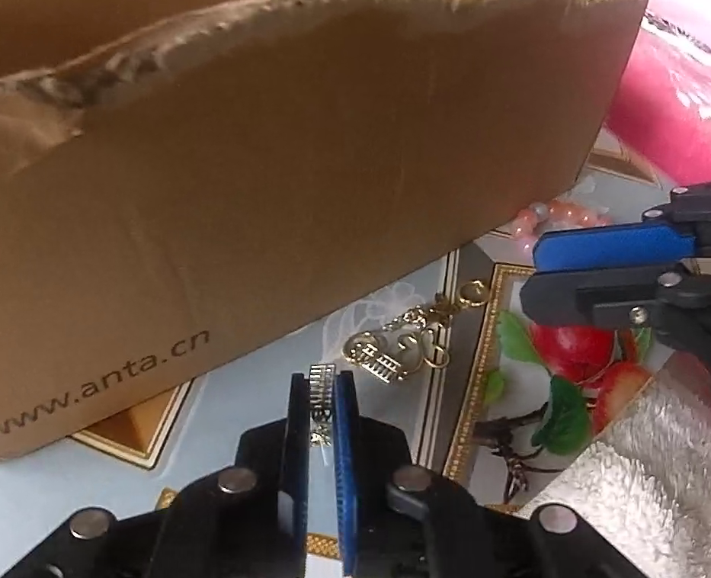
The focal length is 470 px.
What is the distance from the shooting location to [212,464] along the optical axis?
128mm

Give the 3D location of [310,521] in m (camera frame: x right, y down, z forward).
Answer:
(-0.012, 0.066, 0.121)

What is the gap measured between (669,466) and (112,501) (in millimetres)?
204

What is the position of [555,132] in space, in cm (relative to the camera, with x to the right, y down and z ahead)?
(8.3, -6.3, 17.2)

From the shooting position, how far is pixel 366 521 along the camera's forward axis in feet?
0.245

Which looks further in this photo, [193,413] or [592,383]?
[592,383]

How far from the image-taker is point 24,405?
4.03 inches

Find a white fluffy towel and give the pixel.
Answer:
[687,519]

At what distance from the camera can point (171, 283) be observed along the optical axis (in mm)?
106

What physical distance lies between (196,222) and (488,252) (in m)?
0.133

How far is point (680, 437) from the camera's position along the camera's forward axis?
158mm

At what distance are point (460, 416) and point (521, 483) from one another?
1.20 inches

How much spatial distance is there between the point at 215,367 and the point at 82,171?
0.088m

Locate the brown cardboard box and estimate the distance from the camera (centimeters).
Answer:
[177,191], 8.8 centimeters

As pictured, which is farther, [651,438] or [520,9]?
[651,438]

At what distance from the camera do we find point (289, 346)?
157mm

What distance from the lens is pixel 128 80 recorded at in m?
0.064

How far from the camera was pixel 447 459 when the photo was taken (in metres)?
0.137
